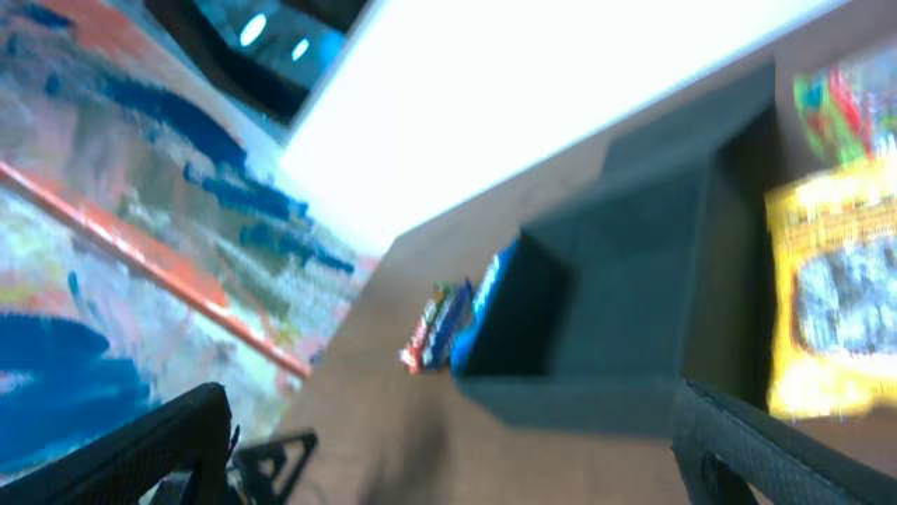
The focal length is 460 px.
### gap between jaw tips and the yellow bag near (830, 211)? Roughly is fine.
Roughly 31 centimetres.

